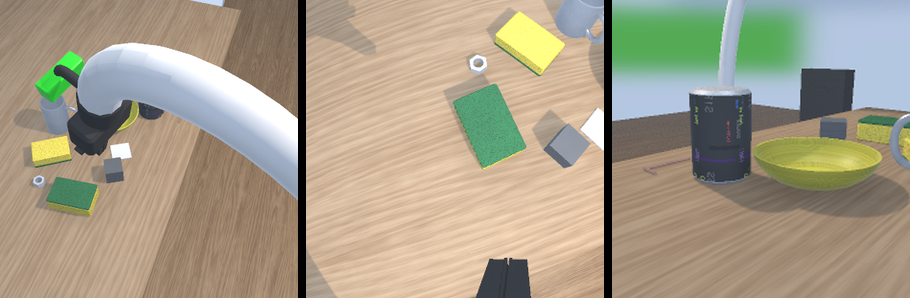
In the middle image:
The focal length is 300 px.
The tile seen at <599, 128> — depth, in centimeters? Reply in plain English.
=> The depth of the tile seen at <599, 128> is 44.7 cm.
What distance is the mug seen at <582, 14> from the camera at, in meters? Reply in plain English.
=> Looking through the camera, the mug seen at <582, 14> is about 0.404 m away.
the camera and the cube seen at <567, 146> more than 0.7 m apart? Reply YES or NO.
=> NO
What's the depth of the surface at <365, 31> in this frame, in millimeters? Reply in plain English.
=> The depth of the surface at <365, 31> is 504 mm.
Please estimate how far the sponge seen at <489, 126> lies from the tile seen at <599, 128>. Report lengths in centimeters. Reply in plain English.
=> The distance of the sponge seen at <489, 126> from the tile seen at <599, 128> is about 18.3 cm.
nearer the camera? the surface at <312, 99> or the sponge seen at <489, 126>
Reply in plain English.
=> In the comparison between the surface at <312, 99> and the sponge seen at <489, 126>, the closer to the camera is the sponge seen at <489, 126>.
